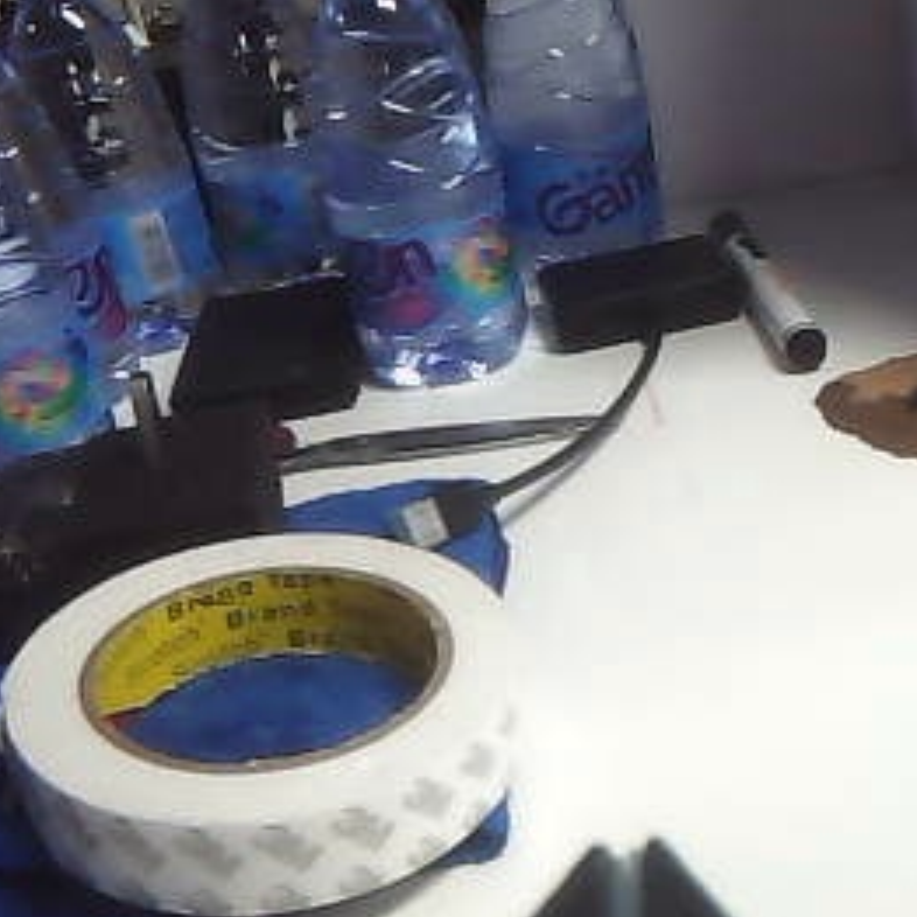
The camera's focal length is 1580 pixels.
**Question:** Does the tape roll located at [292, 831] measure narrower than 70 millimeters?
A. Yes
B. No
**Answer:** B. No

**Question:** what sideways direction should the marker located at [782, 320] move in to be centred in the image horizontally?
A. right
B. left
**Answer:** B. left

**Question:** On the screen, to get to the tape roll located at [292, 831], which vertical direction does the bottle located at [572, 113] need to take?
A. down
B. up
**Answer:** A. down

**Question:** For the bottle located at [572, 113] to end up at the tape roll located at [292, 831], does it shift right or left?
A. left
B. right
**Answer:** A. left

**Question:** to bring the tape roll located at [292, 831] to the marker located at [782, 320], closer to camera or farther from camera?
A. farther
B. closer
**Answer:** A. farther

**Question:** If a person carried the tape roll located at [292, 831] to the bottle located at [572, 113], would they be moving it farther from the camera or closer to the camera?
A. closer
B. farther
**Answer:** B. farther

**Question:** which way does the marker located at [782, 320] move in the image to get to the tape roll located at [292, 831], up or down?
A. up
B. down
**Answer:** B. down

